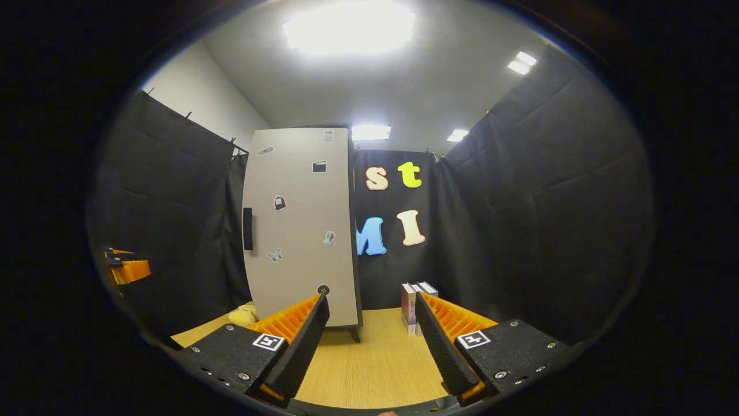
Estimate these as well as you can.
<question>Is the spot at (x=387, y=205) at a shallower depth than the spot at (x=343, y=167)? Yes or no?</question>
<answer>no</answer>
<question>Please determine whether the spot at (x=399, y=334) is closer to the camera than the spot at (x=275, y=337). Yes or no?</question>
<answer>no</answer>
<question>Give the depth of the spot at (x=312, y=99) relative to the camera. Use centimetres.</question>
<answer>208.4 centimetres</answer>
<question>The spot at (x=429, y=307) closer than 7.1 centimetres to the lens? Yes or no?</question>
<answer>no</answer>
